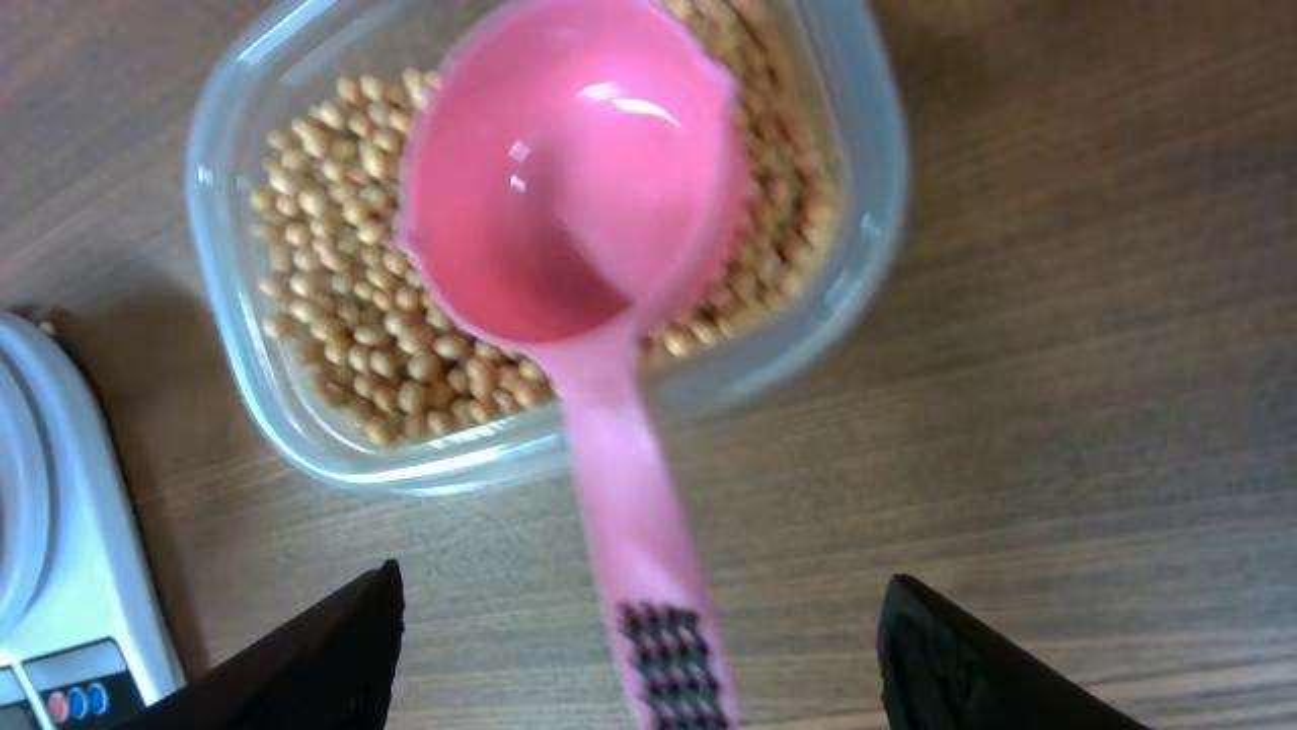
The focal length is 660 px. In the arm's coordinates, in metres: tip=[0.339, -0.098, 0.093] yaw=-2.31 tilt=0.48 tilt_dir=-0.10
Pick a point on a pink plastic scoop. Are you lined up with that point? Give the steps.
Pink plastic scoop: at (578, 181)
Where the gripper would land: (747, 467)
Gap right in the picture ≈ -0.037 m
Gap up in the picture ≈ 0.076 m
Picture right, in the arm's axes = (cos(yaw), sin(yaw)) = (cos(-2.31), sin(-2.31)) = (-0.674, -0.739)
Picture up, in the arm's axes = (-sin(yaw), cos(yaw)) = (0.739, -0.674)
Move = gap right · picture right + gap up · picture up = -0.037 · (-0.674, -0.739) + 0.076 · (0.739, -0.674) = (0.081, -0.024) m
New position = tip + move = (0.339, -0.098) + (0.081, -0.024) = (0.420, -0.122) m
Length of the move = √(0.081² + (-0.024)²) = 0.084 m
Lined up (within 0.02 m)? 0.084 ≥ 0.02, so no
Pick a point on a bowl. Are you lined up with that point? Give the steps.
Bowl: at (317, 39)
Where the gripper would land: (747, 467)
Gap right in the picture ≈ -0.094 m
Gap up in the picture ≈ 0.109 m
Picture right, in the arm's axes = (cos(yaw), sin(yaw)) = (cos(-2.31), sin(-2.31)) = (-0.674, -0.739)
Picture up, in the arm's axes = (-sin(yaw), cos(yaw)) = (0.739, -0.674)
Move = gap right · picture right + gap up · picture up = -0.094 · (-0.674, -0.739) + 0.109 · (0.739, -0.674) = (0.144, -0.004) m
New position = tip + move = (0.339, -0.098) + (0.144, -0.004) = (0.483, -0.102) m
Length of the move = √(0.144² + (-0.004)²) = 0.144 m
Lined up (within 0.02 m)? 0.144 ≥ 0.02, so no
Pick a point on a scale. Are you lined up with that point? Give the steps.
Scale: at (88, 655)
Where the gripper would land: (747, 467)
Gap right in the picture ≈ -0.272 m
Gap up in the picture ≈ -0.096 m
Picture right, in the arm's axes = (cos(yaw), sin(yaw)) = (cos(-2.31), sin(-2.31)) = (-0.674, -0.739)
Picture up, in the arm's axes = (-sin(yaw), cos(yaw)) = (0.739, -0.674)
Move = gap right · picture right + gap up · picture up = -0.272 · (-0.674, -0.739) + (-0.096) · (0.739, -0.674) = (0.112, 0.266) m
New position = tip + move = (0.339, -0.098) + (0.112, 0.266) = (0.451, 0.168) m
Length of the move = √(0.112² + 0.266²) = 0.289 m
Lined up (within 0.02 m)? 0.289 ≥ 0.02, so no
